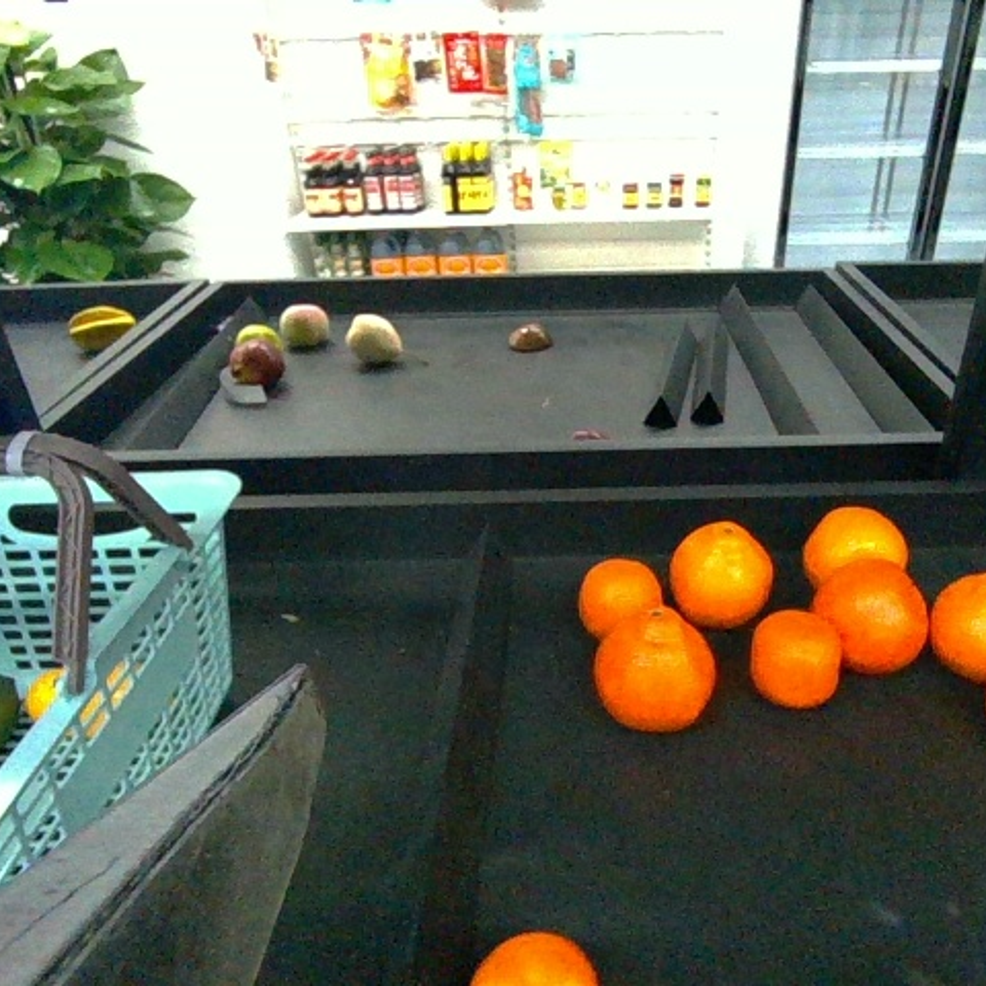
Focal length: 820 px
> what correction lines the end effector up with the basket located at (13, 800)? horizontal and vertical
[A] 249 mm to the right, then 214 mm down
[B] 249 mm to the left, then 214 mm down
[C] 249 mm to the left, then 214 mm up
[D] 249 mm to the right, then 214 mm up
B
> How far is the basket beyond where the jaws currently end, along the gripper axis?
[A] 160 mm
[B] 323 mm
A
